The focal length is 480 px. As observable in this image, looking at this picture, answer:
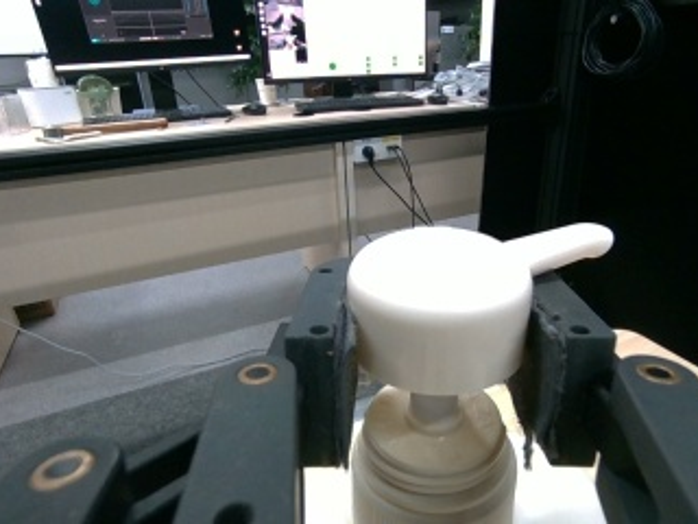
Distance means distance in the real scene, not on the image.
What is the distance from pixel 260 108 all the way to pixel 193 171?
348 millimetres

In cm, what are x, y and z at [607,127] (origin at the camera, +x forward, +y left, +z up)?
(114.3, -65.5, 34.0)

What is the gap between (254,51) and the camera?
1690 millimetres

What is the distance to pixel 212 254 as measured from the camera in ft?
4.99

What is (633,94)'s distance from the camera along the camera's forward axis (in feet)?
3.50

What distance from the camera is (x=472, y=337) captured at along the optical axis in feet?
0.24

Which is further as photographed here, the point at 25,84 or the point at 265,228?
the point at 25,84

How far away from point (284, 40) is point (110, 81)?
0.59 m

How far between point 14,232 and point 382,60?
4.106 ft

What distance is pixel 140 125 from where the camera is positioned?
1402 mm

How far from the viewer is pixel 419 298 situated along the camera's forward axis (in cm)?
7.5

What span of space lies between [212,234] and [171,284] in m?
0.75

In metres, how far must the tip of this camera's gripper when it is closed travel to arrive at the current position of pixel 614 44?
1.19

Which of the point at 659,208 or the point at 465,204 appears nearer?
the point at 659,208

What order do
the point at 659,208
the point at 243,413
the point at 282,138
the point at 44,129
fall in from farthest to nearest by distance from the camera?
1. the point at 44,129
2. the point at 659,208
3. the point at 282,138
4. the point at 243,413

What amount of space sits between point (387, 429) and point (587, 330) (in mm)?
39

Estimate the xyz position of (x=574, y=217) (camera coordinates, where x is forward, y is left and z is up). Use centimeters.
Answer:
(128.1, -63.6, 12.6)

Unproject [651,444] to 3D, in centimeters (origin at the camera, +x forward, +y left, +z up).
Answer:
(5.5, -3.7, -2.3)

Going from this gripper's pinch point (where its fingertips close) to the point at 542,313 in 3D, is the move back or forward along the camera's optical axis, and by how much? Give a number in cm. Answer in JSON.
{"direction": "back", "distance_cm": 3.1}

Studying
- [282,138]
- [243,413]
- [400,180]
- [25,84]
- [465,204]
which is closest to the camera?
[243,413]

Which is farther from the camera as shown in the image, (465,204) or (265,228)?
(465,204)

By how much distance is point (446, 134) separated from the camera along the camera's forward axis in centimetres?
162.7

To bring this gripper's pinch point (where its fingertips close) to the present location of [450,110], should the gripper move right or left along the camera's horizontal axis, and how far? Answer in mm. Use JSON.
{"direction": "right", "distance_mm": 218}

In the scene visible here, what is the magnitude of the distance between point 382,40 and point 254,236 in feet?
2.74

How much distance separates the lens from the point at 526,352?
3.38 inches

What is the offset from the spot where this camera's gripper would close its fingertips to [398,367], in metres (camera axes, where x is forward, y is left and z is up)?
(-0.033, 0.011, -0.010)

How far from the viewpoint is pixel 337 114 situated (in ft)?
4.96
